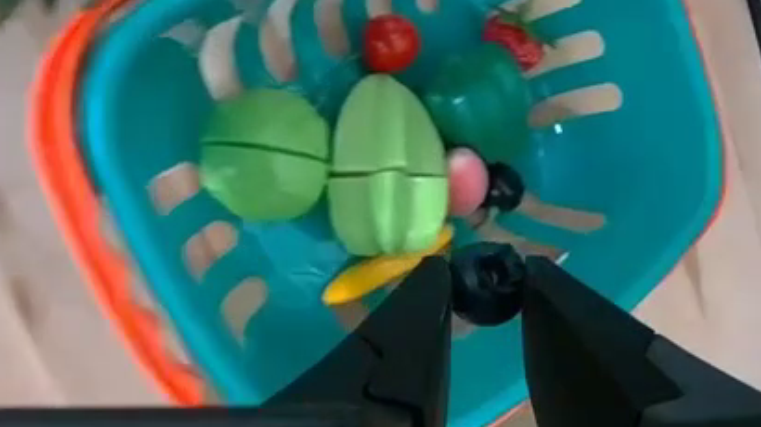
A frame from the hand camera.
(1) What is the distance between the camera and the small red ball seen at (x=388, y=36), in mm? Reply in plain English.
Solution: The small red ball seen at (x=388, y=36) appears at a camera distance of 259 mm.
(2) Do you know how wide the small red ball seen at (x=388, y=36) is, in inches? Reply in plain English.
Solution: Edge to edge, the small red ball seen at (x=388, y=36) spans 1.0 in.
